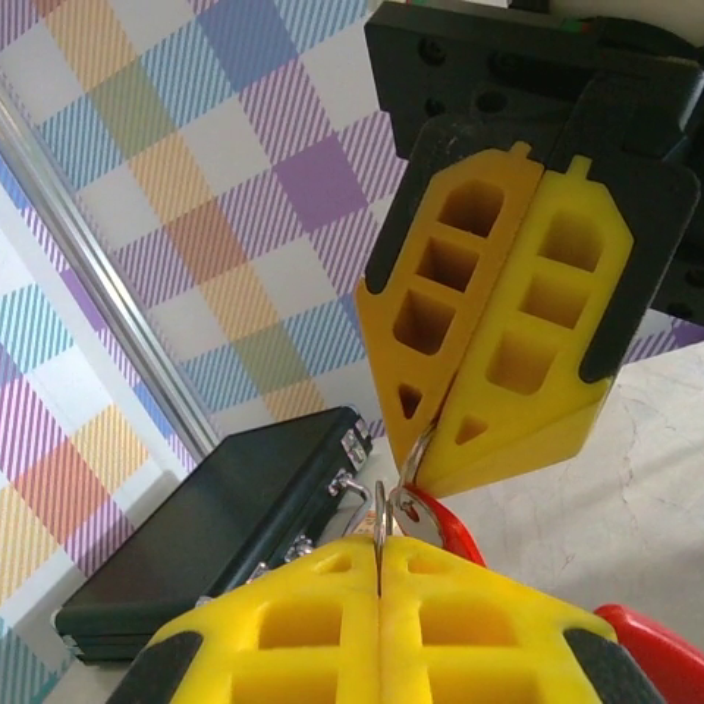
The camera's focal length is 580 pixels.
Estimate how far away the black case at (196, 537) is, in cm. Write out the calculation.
True size ≈ 34.2 cm
Endpoints: (56, 627), (365, 430)
Size in the image = √((365 - 56)² + (627 - 430)²) = 366 px
Depth = focal length · true size / size in the image = 580 · 34.2 / 366 = 54.2 cm
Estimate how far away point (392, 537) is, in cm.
8.9
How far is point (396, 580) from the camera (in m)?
0.08
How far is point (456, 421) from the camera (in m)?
0.10
